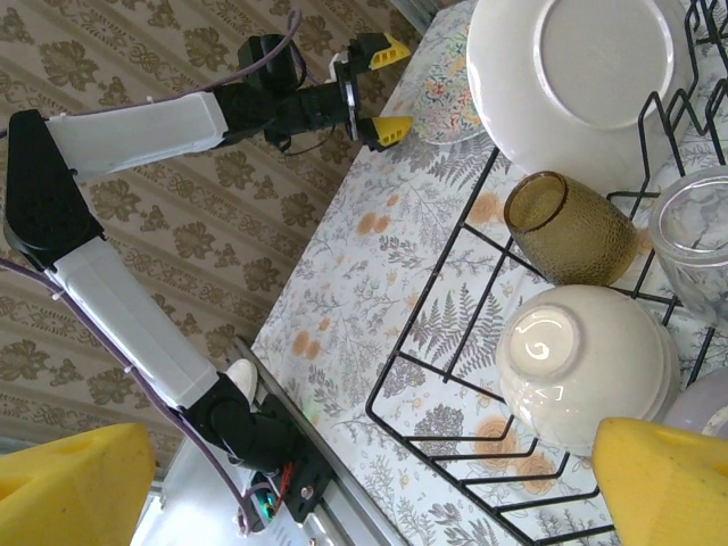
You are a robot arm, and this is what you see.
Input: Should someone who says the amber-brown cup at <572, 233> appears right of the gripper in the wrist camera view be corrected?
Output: no
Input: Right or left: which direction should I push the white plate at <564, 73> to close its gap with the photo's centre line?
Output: left
